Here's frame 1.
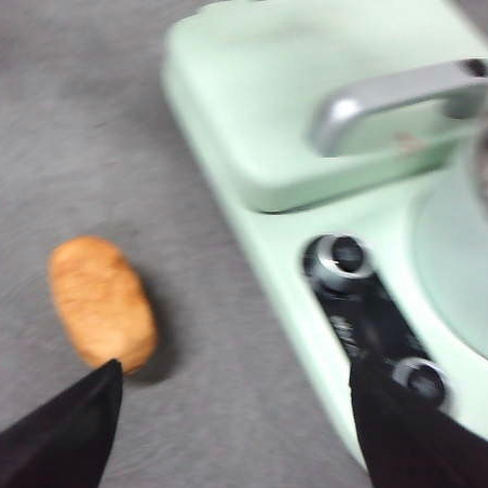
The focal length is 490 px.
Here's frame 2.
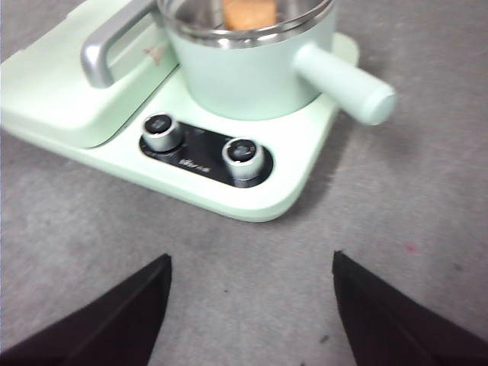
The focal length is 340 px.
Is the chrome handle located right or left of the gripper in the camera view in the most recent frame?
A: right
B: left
B

